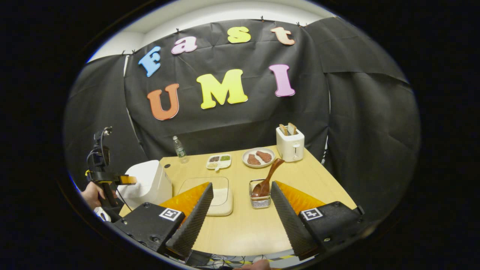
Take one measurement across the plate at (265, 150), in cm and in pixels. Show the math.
Real span ≈ 20.4 cm
Edges: (242, 157), (275, 157)
Span in the image = 275 − 242 = 33 px
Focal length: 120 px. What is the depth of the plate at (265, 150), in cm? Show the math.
Depth = focal length × real span ÷ span in the image = 120 × 20.4 ÷ 33 = 74.2 cm
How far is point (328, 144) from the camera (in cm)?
97.5
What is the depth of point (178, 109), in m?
0.839
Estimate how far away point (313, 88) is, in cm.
82.3
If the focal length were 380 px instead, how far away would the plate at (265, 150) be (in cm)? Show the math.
Depth = focal length × real span ÷ span in the image = 380 × 20.4 ÷ 33 = 234.9 cm
